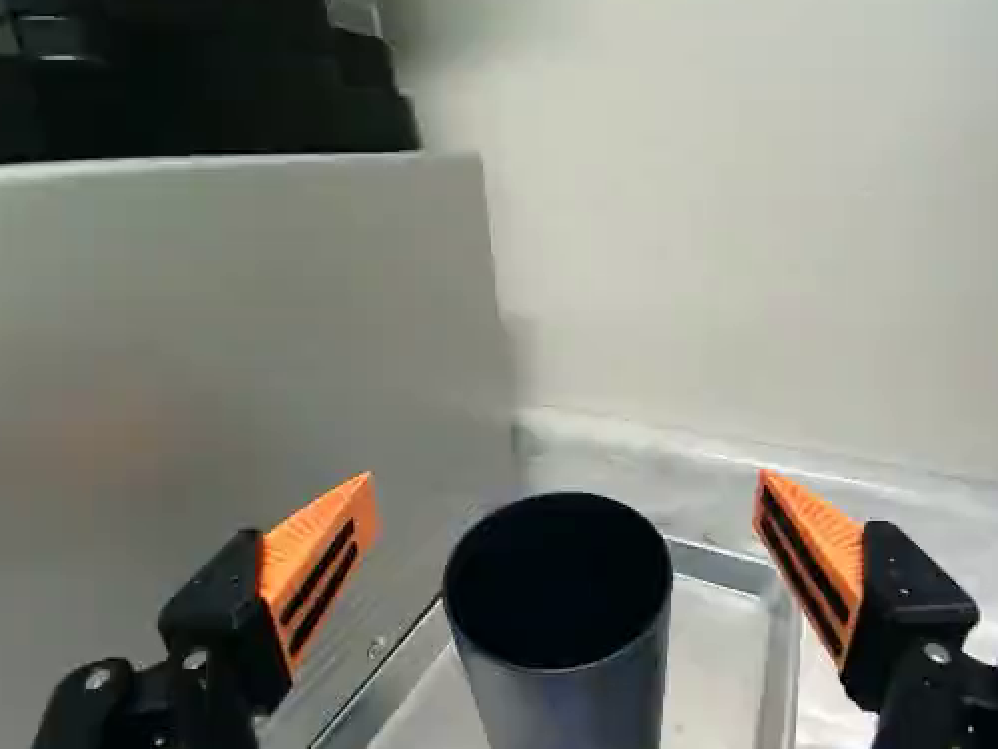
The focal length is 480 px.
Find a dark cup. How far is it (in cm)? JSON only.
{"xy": [580, 717], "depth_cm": 15.9}
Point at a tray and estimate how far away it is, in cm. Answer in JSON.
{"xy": [714, 675], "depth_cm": 31.2}
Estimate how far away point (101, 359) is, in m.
0.158
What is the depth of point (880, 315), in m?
0.321
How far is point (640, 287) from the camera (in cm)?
38.6
